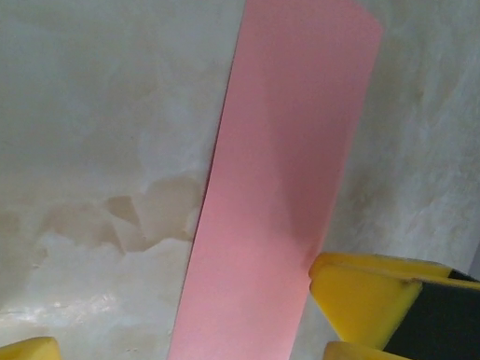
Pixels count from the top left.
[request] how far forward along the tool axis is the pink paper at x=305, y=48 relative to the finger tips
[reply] 4 in
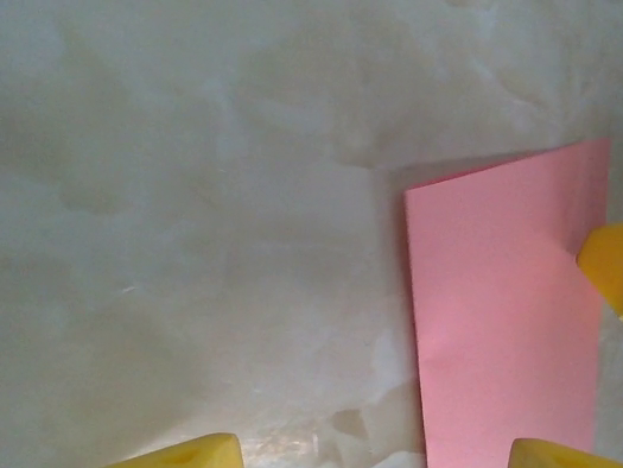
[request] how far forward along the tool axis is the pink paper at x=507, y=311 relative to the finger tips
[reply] 3 in
